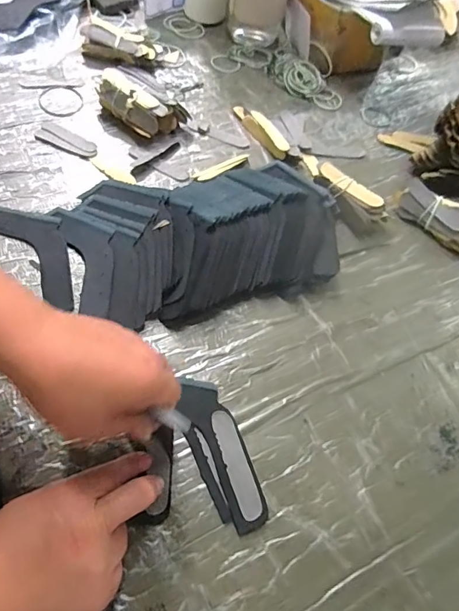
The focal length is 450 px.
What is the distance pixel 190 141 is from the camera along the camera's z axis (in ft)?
1.767

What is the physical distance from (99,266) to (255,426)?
207mm

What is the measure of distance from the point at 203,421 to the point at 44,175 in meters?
0.321

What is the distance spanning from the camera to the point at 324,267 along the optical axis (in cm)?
44.2

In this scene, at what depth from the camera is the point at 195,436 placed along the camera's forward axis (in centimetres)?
35.8

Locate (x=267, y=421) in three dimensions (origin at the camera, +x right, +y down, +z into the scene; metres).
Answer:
(0.028, 0.097, 0.379)

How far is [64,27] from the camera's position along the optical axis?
0.603 m

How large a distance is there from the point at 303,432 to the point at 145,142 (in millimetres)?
376

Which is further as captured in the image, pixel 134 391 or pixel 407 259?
pixel 407 259

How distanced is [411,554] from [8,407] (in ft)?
1.063

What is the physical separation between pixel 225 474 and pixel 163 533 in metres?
0.061

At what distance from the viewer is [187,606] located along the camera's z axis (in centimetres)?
30.2

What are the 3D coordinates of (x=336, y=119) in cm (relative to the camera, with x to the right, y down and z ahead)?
(13.8, -24.8, 60.4)

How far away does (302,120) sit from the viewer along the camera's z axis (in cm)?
59.2

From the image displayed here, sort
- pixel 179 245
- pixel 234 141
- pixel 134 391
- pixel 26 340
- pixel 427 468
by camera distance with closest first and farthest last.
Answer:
1. pixel 26 340
2. pixel 134 391
3. pixel 427 468
4. pixel 179 245
5. pixel 234 141

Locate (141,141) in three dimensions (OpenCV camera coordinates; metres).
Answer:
(-0.111, -0.202, 0.532)

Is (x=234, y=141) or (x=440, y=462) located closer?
(x=440, y=462)

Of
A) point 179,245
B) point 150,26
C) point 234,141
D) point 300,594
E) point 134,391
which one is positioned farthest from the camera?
point 150,26

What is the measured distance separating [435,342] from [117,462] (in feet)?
1.028

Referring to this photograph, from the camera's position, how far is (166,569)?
0.310 metres

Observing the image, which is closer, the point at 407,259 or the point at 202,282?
the point at 202,282

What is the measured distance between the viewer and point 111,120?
0.535 meters

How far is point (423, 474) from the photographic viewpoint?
1.241ft
